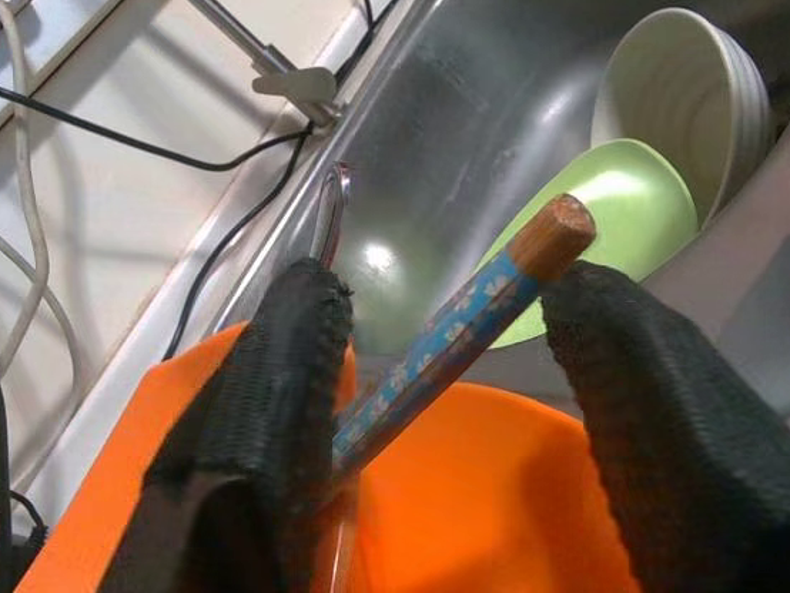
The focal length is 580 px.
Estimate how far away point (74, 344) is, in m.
0.45
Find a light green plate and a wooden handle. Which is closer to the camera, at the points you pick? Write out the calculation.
Light green plate: pixel (636, 197), depth ≈ 40.7 cm
Wooden handle: pixel (558, 235), depth ≈ 8.8 cm
Depths: 8.8 < 40.7
Closer to the camera: wooden handle
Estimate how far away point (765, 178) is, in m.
0.16
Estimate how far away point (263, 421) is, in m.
0.06
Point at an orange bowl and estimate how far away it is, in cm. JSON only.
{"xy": [496, 508], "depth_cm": 13.9}
